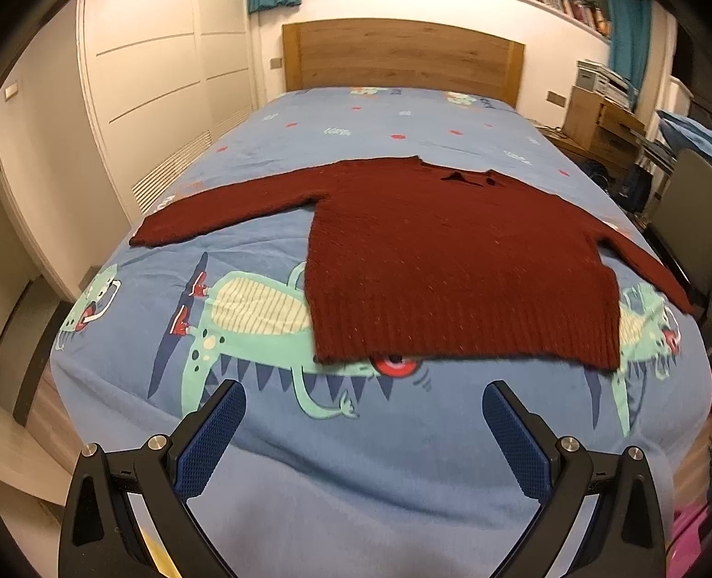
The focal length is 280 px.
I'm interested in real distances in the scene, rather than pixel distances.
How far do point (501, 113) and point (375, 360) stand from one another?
152.0cm

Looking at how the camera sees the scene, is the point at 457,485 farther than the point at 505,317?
No

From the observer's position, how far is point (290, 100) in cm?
114.3

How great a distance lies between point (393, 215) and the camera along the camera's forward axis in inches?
15.65

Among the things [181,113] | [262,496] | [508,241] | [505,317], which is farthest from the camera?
[181,113]

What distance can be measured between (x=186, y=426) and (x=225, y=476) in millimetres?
190

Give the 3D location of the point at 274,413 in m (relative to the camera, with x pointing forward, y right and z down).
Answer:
(0.244, -0.079, 0.119)

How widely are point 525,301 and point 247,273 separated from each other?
35.7 cm

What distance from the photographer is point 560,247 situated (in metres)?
0.34

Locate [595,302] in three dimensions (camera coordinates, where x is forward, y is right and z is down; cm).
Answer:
(28.3, 33.1, 1.5)

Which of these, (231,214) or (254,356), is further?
(231,214)

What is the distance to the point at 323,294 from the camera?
307 millimetres

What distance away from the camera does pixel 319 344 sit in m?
0.27

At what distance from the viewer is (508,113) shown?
3.756 feet

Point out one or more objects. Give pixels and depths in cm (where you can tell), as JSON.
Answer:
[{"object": "wooden headboard", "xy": [402, 55]}, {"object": "blue bed cover", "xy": [360, 471], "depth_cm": 20.8}, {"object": "dark red knitted sweater", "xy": [452, 265], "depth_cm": 33.0}]

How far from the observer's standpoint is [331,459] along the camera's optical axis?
0.22 m

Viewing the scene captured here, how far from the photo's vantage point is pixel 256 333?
299mm

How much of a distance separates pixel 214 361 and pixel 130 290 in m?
0.25
